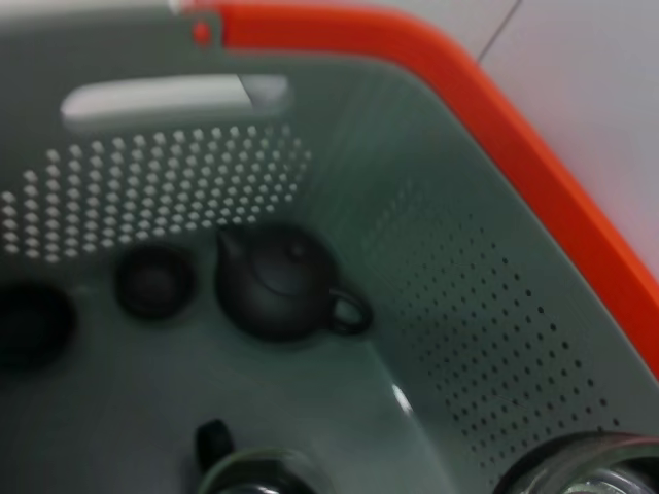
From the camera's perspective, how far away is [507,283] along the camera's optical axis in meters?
0.324

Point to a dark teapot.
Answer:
[280, 282]

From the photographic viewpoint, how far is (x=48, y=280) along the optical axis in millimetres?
360

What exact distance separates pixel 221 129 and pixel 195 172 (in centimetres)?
3.3

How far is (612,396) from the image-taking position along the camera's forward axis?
29.0 centimetres

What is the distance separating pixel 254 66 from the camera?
31.0 centimetres

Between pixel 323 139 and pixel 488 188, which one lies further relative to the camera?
pixel 323 139

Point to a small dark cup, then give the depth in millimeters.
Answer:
[154, 280], 378 millimeters

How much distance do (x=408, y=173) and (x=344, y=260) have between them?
9.5cm

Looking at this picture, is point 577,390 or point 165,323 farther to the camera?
point 165,323

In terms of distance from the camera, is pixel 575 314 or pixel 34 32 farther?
pixel 575 314

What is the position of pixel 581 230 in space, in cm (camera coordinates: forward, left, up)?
(28.8, -11.3, 0.9)

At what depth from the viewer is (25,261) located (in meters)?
0.343

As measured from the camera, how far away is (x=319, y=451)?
371mm

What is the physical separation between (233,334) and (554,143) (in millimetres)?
220

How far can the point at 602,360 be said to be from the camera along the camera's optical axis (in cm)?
29.0

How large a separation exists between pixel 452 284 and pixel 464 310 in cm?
1.6

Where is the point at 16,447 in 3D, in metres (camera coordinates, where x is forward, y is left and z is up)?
(0.315, 0.160, -0.099)

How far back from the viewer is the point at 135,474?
0.328m
